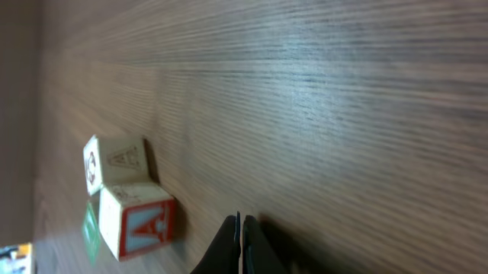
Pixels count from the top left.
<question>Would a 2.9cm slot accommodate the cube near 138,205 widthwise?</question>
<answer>no</answer>
